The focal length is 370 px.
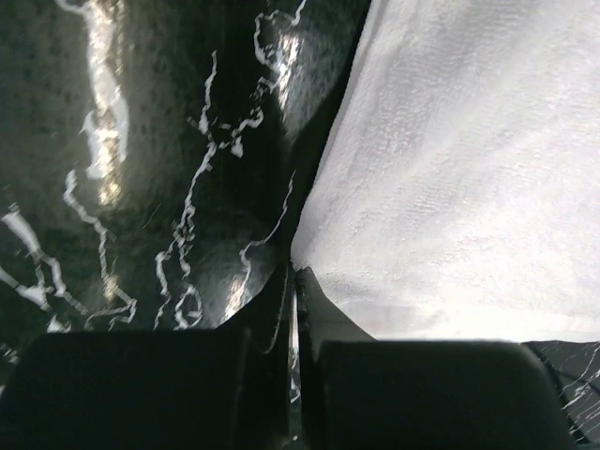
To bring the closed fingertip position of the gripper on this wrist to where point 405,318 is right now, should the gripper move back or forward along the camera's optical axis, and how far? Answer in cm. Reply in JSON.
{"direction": "forward", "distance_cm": 5.0}

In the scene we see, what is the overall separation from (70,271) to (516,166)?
188 millimetres

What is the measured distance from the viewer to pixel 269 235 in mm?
152

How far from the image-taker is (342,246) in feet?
0.52

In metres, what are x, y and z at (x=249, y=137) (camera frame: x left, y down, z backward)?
(0.018, -0.031, -0.126)

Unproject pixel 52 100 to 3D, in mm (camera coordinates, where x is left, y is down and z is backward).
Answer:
(74, -38, -107)

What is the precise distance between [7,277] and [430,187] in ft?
0.56

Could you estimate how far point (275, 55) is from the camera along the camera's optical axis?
11.3 centimetres

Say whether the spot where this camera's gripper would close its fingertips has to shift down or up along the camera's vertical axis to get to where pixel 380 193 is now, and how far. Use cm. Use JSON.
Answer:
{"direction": "up", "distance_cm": 3.3}

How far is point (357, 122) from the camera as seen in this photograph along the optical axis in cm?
13.1

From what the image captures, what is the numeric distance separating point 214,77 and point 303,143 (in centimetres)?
3.7

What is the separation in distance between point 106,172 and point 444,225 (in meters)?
0.14

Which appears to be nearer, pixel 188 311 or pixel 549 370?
pixel 188 311

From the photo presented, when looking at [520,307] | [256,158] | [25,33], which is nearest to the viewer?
[25,33]

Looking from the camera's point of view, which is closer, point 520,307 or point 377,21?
point 377,21

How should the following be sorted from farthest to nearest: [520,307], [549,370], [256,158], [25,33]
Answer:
[549,370]
[520,307]
[256,158]
[25,33]

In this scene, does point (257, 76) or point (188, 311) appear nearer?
point (257, 76)

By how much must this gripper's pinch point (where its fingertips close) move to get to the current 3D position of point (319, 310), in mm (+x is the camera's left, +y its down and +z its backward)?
(-7, 2, 54)

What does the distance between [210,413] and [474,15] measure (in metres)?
0.14

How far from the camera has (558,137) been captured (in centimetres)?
15.2

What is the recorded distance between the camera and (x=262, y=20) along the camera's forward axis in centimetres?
10.7

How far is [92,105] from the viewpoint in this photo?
0.361ft

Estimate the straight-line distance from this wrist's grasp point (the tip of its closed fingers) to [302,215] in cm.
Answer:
2.5

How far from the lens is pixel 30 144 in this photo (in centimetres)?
11.3

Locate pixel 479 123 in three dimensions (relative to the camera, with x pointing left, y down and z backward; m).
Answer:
(-0.069, -0.041, -0.140)

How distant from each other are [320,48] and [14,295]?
0.15m

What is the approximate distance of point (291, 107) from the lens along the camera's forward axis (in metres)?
0.12
